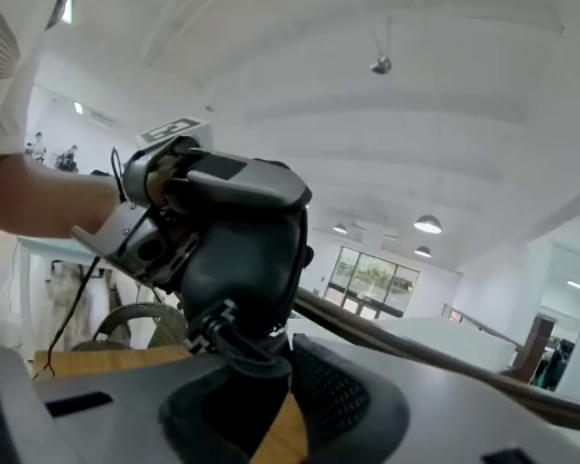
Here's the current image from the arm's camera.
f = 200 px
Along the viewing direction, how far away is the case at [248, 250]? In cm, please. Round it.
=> 12 centimetres
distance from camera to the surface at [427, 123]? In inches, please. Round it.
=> 98 inches
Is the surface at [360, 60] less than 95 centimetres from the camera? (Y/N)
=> N
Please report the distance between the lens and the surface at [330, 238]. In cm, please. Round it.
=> 703 centimetres
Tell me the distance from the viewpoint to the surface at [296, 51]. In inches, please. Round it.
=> 87 inches
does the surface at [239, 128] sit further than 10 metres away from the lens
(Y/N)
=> N
